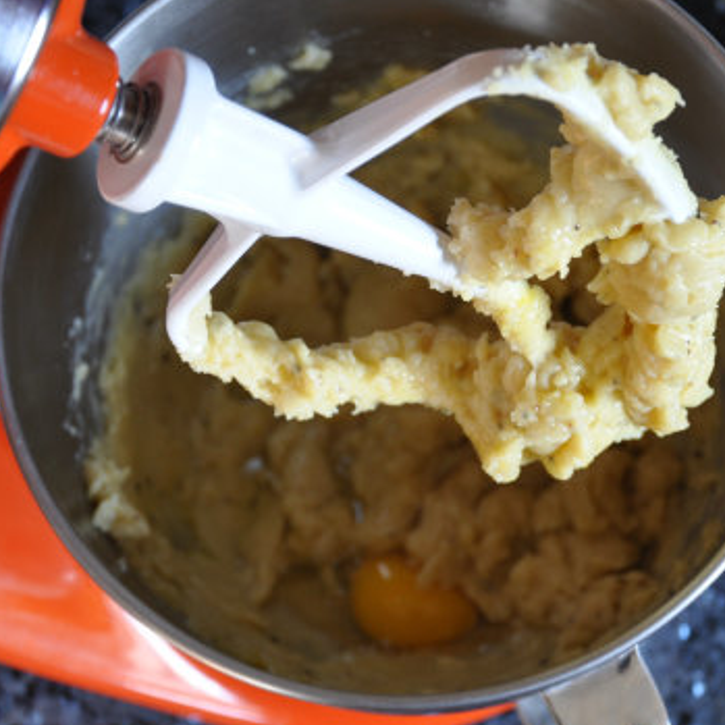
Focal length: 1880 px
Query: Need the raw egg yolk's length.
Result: about 4.0 centimetres
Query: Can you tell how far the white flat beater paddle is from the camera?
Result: about 45.0 centimetres
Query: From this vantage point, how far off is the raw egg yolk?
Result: about 57.9 centimetres
